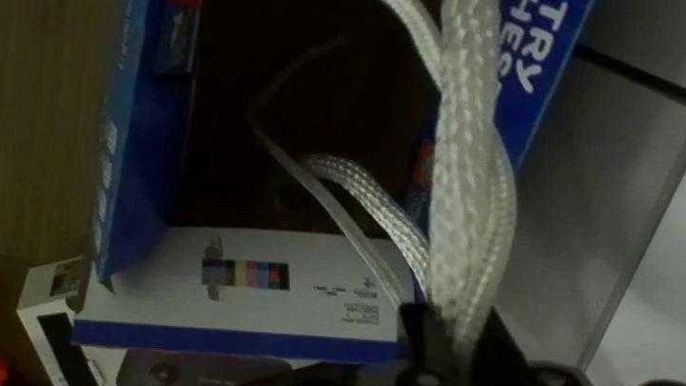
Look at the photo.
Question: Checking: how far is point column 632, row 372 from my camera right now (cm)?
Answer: About 32 centimeters.

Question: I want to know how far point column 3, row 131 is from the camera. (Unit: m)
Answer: 0.47 meters.

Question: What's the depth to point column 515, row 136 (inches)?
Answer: It's 12 inches away.

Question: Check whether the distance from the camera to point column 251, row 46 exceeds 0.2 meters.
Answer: Yep.

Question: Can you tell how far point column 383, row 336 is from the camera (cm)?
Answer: Around 32 centimeters.

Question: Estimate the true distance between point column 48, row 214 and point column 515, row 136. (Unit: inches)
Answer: Somewhere around 14 inches.

